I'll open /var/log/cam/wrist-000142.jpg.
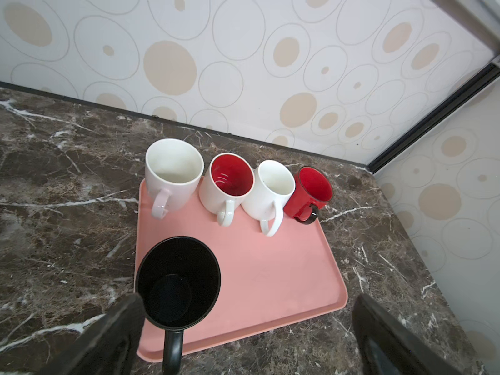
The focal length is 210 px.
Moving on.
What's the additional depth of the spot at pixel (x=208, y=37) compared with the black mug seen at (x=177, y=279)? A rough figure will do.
Around 10 cm
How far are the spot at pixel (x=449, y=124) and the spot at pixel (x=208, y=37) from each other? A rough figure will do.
Around 73 cm
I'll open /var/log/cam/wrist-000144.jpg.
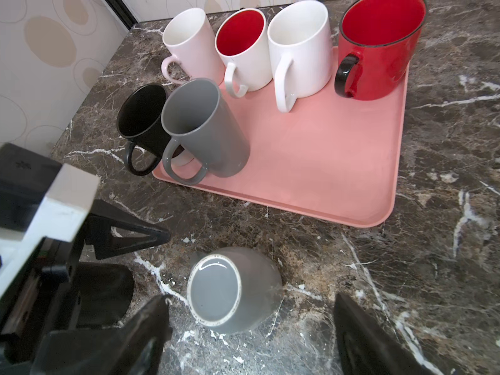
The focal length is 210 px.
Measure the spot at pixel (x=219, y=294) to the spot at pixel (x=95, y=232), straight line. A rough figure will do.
Around 13 cm
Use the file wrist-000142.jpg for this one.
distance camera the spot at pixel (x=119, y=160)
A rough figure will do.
Around 38 cm
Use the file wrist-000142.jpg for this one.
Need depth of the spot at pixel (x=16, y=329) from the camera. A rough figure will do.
Around 22 cm
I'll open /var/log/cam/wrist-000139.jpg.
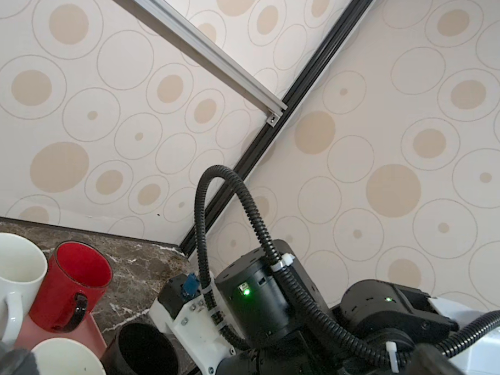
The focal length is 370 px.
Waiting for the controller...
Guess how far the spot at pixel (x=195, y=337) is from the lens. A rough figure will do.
Around 36 cm
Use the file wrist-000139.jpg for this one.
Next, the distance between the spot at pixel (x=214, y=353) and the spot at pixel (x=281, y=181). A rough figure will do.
Around 61 cm
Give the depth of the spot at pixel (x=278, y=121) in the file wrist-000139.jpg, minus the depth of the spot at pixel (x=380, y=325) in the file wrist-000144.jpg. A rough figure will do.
73 cm
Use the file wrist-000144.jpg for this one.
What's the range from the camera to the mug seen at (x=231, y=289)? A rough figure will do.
Around 17 cm
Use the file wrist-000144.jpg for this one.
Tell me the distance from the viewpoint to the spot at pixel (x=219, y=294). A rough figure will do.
Around 18 cm
